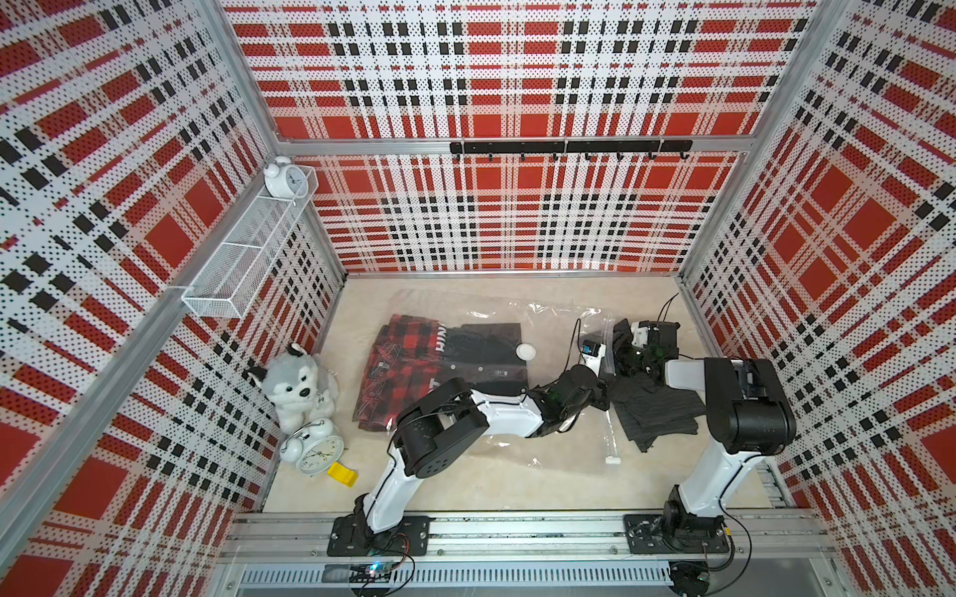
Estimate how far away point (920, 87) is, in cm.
58.0
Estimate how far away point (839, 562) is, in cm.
72.2
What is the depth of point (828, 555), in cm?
73.2
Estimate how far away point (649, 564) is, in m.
0.727
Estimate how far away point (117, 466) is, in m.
0.547
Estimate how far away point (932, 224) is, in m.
0.564
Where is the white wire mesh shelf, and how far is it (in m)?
(225, 287), 0.693 m
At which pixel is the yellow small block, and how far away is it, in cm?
(348, 477), 80.8 cm
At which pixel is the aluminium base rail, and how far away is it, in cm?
(760, 535), 76.1 cm
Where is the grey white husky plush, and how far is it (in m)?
(301, 390), 0.785 m
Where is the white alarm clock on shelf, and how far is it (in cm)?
(283, 178), 81.0 cm
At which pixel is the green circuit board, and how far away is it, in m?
(378, 572), 0.708 m
